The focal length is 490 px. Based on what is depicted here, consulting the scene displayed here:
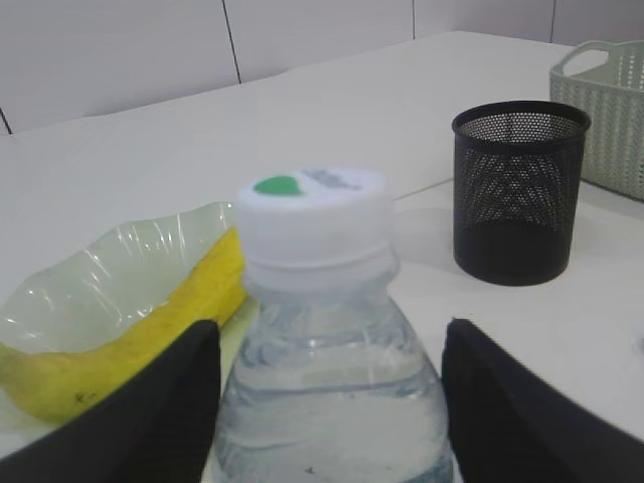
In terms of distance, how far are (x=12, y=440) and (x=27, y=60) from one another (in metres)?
0.711

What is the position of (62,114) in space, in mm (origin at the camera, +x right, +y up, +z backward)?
(-446, 190, -856)

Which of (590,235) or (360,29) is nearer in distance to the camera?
(590,235)

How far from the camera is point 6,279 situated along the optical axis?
0.436 metres

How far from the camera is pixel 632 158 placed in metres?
0.395

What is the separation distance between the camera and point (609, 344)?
285 mm

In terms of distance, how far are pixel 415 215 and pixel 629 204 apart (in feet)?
0.567

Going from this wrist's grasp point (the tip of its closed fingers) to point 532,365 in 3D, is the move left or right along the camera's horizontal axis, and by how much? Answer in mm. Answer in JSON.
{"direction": "right", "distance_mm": 115}

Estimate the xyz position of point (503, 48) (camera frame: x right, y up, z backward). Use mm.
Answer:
(327, 319, -902)

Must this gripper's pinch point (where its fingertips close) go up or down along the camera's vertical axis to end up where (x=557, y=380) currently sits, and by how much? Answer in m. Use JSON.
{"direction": "down", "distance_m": 0.048}

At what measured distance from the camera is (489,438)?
3.60 inches

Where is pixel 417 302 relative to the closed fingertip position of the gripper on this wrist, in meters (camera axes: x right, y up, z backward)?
(0.062, -0.017, -0.217)

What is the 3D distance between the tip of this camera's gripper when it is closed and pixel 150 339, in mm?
199

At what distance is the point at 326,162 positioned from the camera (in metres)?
0.570

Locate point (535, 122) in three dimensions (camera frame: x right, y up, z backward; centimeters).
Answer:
(15.1, 7.3, -35.3)

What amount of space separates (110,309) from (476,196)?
0.258 metres

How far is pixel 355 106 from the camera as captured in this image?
73.4 cm

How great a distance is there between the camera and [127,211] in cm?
52.3

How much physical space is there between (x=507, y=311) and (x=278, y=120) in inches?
19.39

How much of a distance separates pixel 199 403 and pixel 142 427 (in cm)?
2.7

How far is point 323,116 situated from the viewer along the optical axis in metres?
0.712

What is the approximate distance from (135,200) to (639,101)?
1.570 feet

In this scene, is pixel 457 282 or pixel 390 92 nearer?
pixel 457 282

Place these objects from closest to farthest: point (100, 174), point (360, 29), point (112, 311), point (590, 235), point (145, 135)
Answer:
point (112, 311) < point (590, 235) < point (100, 174) < point (145, 135) < point (360, 29)

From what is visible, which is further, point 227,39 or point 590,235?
point 227,39

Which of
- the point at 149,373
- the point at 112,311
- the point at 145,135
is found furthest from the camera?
the point at 145,135

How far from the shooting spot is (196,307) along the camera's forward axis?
0.304 meters
